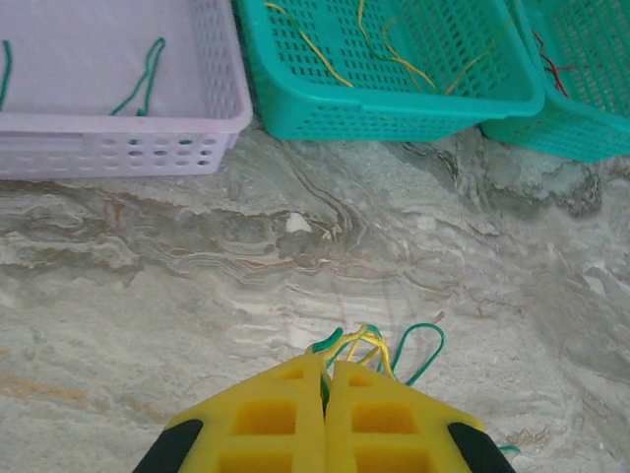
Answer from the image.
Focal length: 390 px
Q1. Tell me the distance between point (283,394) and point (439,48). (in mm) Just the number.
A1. 433

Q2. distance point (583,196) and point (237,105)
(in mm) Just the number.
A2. 463

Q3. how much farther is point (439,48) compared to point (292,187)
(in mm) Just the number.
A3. 83

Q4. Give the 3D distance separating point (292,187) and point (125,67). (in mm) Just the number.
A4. 163

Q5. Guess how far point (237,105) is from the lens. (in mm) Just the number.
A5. 244

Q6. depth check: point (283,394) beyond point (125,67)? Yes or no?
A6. No

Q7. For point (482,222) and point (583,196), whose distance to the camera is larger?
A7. point (583,196)

